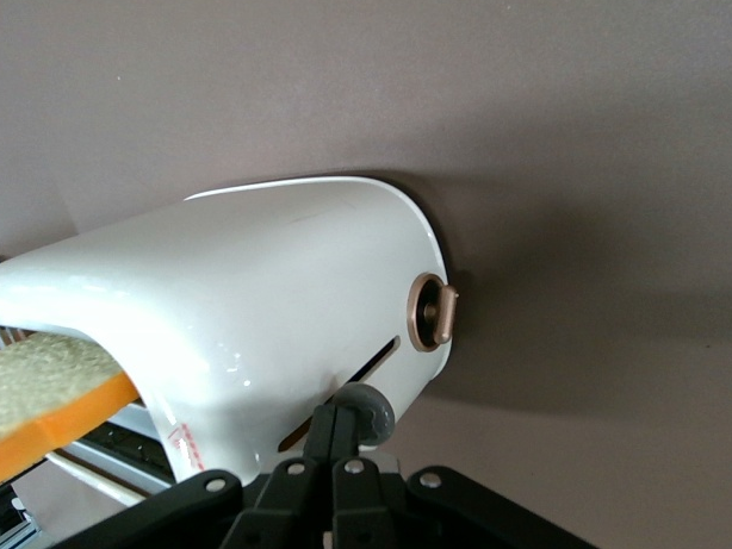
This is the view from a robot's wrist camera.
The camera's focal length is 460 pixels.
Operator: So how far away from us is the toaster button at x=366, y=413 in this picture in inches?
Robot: 6.1 in
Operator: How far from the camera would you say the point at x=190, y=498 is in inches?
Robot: 3.9 in
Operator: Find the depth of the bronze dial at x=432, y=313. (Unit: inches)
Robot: 8.9 in
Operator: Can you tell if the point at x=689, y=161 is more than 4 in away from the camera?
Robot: yes
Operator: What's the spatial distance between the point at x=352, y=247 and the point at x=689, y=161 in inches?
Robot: 5.6 in
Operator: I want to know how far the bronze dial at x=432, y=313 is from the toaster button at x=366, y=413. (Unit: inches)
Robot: 3.3 in
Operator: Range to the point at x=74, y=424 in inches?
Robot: 6.5 in
